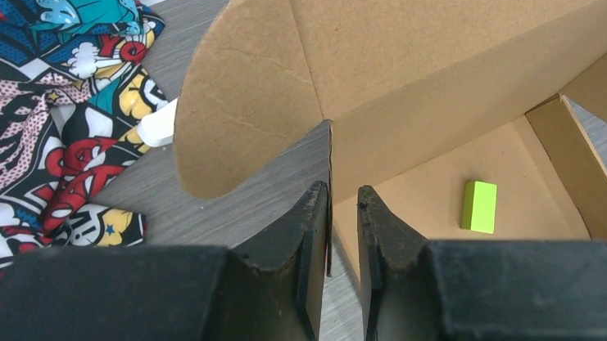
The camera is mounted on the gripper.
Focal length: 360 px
(1) Check this for me: is the green block seen at (479, 206) wider than 15 mm?
Solution: yes
(2) With respect to the green block seen at (479, 206), where is the box seen at (459, 56) in depth from the camera: closer or farther?
Solution: closer
(3) As seen in the frame, should the green block seen at (479, 206) be carried up or down to reach the box seen at (459, 56)?
Solution: up
(4) Say right or left: which way should the box seen at (459, 56) move to be centred horizontally in this photo?
Solution: left
